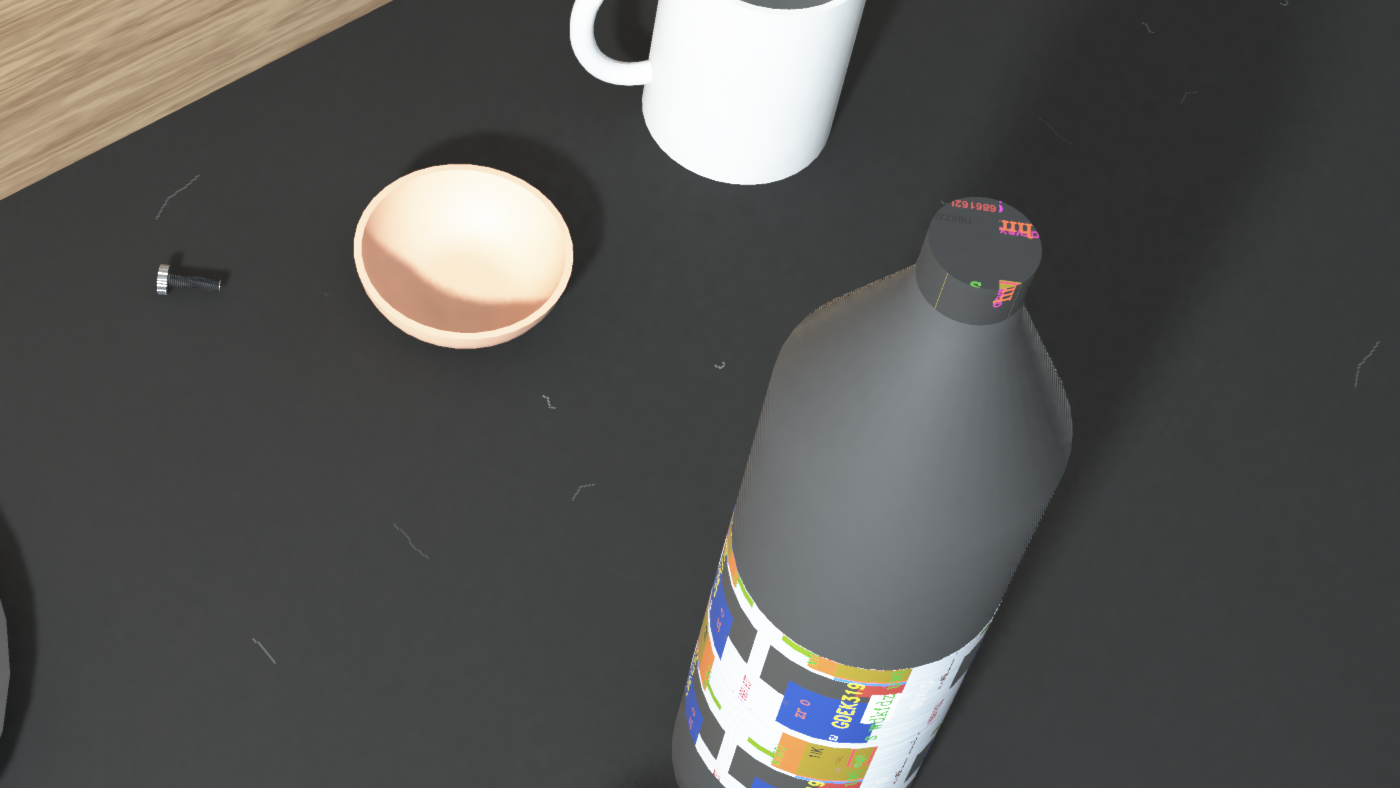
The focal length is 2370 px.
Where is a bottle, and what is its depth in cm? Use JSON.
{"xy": [878, 518], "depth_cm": 65.2}
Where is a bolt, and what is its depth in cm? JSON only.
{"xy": [183, 281], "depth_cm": 94.1}
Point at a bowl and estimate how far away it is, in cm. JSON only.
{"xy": [463, 255], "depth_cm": 97.1}
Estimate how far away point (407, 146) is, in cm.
100.4
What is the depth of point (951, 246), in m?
0.611
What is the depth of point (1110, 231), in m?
1.028
